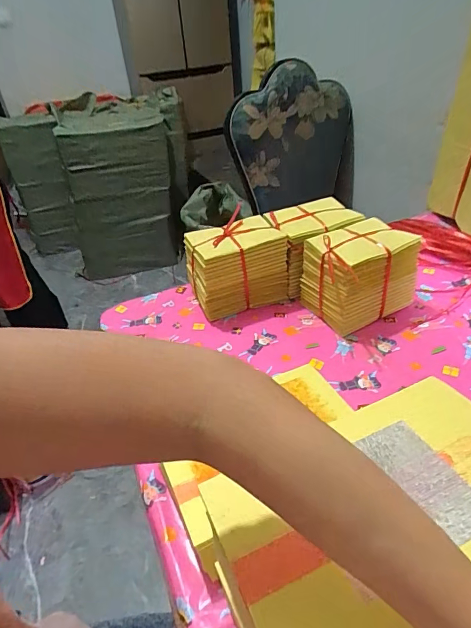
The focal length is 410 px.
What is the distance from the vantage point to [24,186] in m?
2.517

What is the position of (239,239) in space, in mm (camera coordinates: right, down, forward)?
(7, -131, 720)

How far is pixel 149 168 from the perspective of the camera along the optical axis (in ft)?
6.775

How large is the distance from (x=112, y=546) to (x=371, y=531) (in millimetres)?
1212

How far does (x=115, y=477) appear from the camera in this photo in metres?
1.312

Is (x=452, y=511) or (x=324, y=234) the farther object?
(x=324, y=234)

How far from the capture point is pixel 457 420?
32.2cm

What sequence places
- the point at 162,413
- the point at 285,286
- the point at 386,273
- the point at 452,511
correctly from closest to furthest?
the point at 162,413 → the point at 452,511 → the point at 386,273 → the point at 285,286

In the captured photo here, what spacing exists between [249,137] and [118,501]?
1234 millimetres

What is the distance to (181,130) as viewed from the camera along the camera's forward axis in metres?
2.689

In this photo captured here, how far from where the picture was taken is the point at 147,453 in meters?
0.201

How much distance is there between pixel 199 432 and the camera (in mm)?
190

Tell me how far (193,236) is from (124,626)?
0.585 metres

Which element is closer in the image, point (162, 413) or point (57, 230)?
point (162, 413)

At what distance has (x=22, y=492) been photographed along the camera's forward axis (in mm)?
1308

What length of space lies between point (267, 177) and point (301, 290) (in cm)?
67.9

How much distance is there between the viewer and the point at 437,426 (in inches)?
12.57

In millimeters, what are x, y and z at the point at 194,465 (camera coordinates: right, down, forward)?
(-45, 165, 446)

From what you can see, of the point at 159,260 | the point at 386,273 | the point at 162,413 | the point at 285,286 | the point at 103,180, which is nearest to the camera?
the point at 162,413

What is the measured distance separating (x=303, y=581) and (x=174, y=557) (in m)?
0.243

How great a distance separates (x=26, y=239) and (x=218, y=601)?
8.649ft

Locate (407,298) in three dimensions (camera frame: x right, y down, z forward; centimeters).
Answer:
(29.9, -2.7, 71.4)
